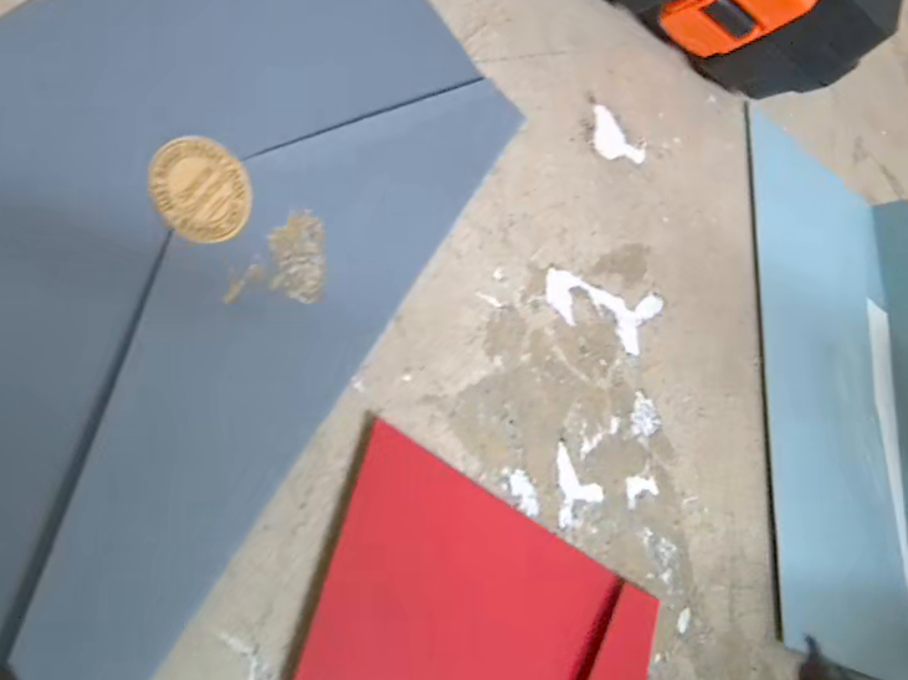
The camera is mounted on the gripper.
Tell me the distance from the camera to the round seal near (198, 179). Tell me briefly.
It's roughly 19.6 cm from the lens.
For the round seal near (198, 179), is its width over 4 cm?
no
